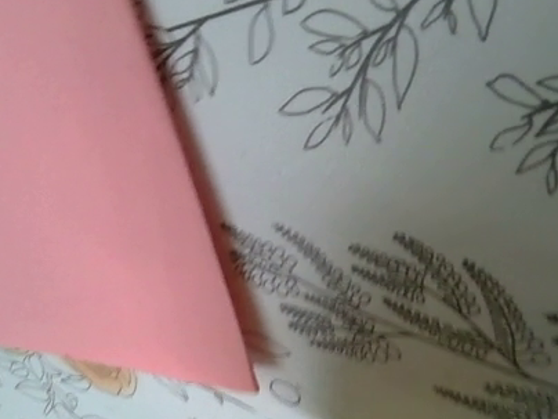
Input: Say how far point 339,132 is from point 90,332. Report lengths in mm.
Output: 83 millimeters.
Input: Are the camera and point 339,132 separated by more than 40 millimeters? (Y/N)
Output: Y.
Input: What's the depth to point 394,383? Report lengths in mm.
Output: 84 millimeters.
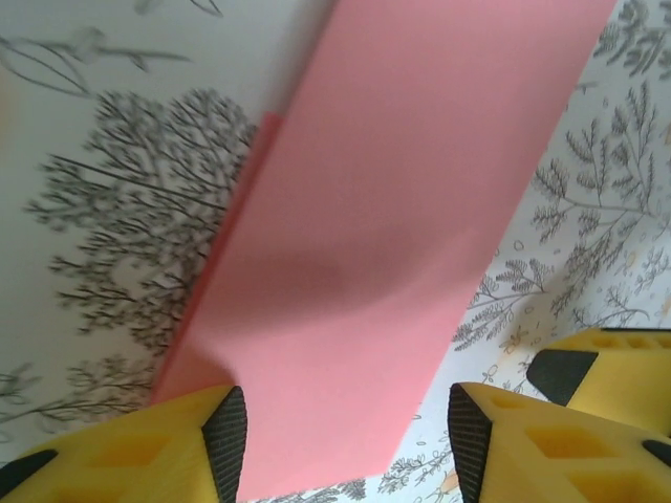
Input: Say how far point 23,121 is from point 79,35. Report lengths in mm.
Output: 17 millimeters.
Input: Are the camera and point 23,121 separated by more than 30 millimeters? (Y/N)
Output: Y.
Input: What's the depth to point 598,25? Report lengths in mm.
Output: 138 millimeters.
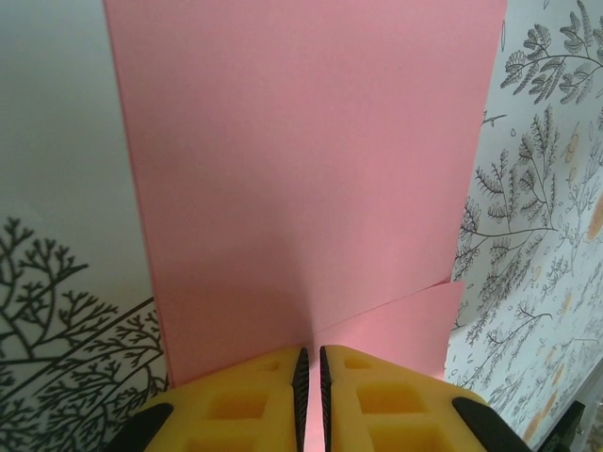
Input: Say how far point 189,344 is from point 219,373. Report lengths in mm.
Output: 9 millimeters.
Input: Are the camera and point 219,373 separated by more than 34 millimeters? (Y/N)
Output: Y.
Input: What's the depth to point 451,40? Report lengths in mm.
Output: 95 millimeters.
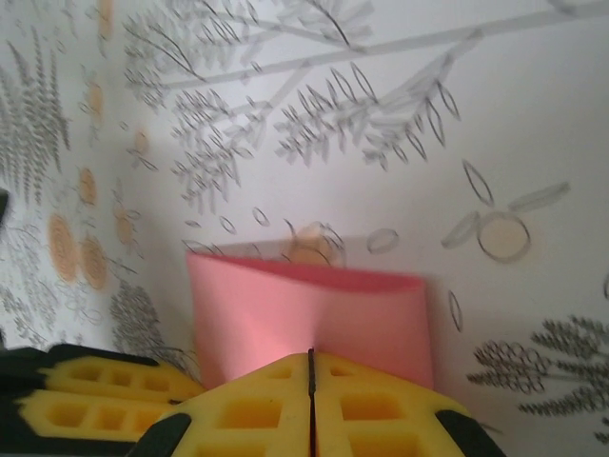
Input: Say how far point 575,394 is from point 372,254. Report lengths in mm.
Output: 47 millimeters.
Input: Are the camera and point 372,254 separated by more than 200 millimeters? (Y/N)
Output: N.
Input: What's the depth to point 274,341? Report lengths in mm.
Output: 106 millimeters.
